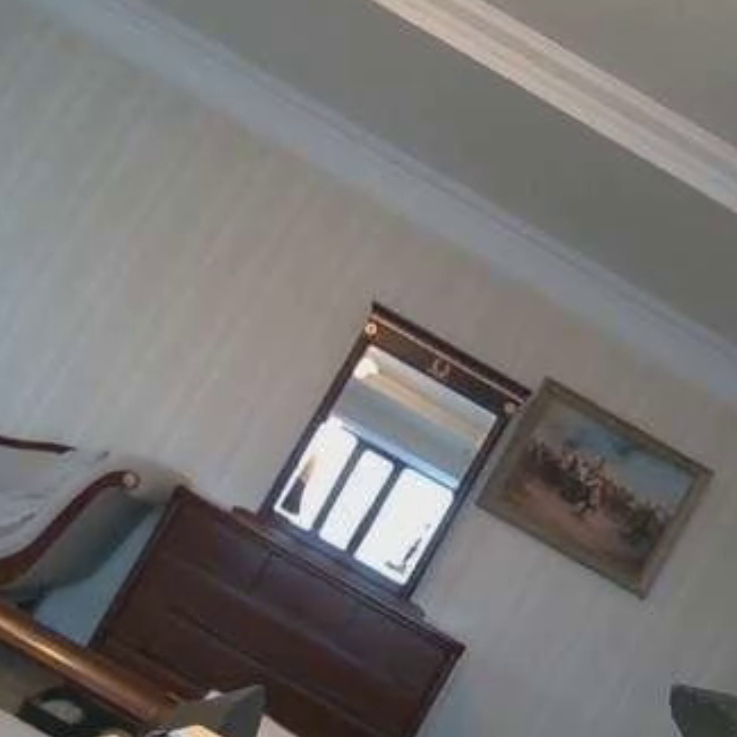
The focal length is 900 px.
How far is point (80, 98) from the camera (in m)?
3.635
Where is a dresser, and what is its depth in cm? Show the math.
Location: (223, 606)
Edges: (138, 563), (421, 725)
Size in the image = √((421 − 138)² + (725 − 563)²) = 326 px
Physical size ≈ 113.5 cm
Distance = focal length × physical size / size in the image = 900 × 113.5 / 326 = 313.3 cm
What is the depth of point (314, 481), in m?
3.577
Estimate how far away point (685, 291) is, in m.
3.462
